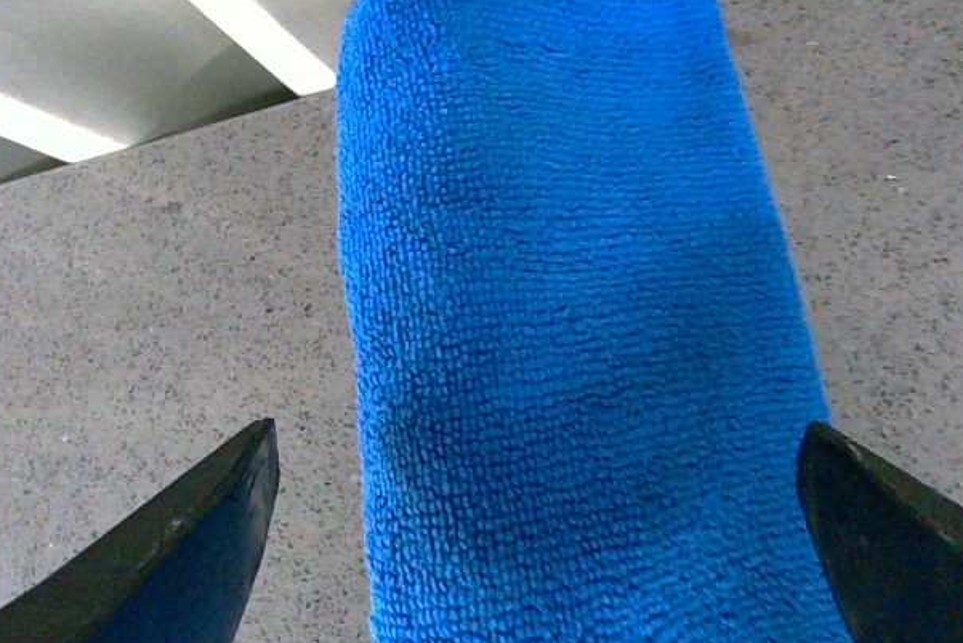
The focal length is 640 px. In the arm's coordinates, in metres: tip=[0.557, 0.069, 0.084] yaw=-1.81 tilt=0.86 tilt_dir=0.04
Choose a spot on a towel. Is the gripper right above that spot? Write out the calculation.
Towel: pixel (569, 337)
Where the gripper would land: (538, 451)
Offset right in the picture ≈ 0.005 m
Offset up in the picture ≈ 0.022 m
Picture right, in the arm's axes = (cos(yaw), sin(yaw)) = (cos(-1.81), sin(-1.81)) = (-0.237, -0.972)
Picture up, in the arm's axes = (-sin(yaw), cos(yaw)) = (0.972, -0.237)
Move = offset right × picture right + offset up × picture up = 0.005 × (-0.237, -0.972) + 0.022 × (0.972, -0.237) = (0.020, -0.010) m
Goal = tip + move = (0.557, 0.069) + (0.020, -0.010) = (0.577, 0.059) m
Length of the move = √(0.020² + (-0.010)²) = 0.022 m
Lined up (within 0.02 m)? 0.022 ≥ 0.02, so no
